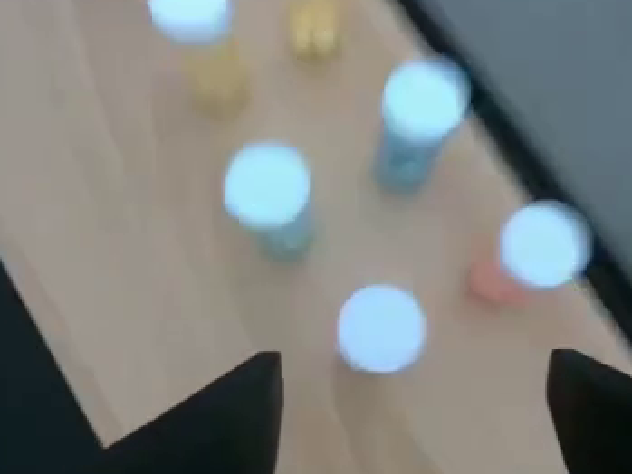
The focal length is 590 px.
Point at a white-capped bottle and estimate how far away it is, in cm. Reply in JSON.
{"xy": [383, 328], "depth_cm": 17.6}
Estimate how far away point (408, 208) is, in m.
0.246
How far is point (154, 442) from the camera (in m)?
0.068
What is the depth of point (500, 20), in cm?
126.6
